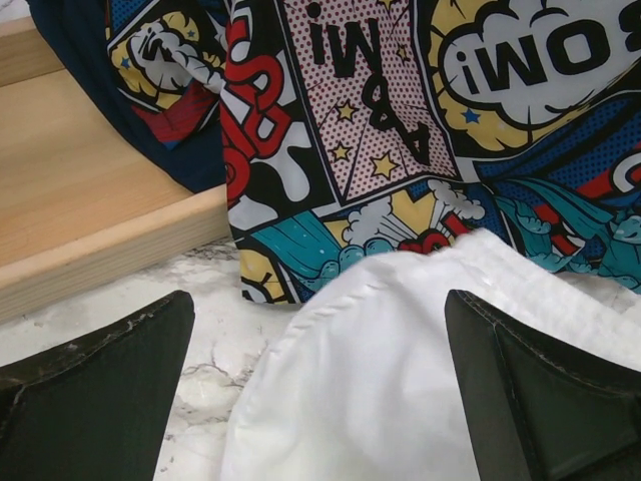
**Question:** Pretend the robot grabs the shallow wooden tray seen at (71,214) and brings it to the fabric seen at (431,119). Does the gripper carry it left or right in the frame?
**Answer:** right

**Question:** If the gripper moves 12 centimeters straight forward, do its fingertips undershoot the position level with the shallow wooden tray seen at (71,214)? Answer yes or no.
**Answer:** yes

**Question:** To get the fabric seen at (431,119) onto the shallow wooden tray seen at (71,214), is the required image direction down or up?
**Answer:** down

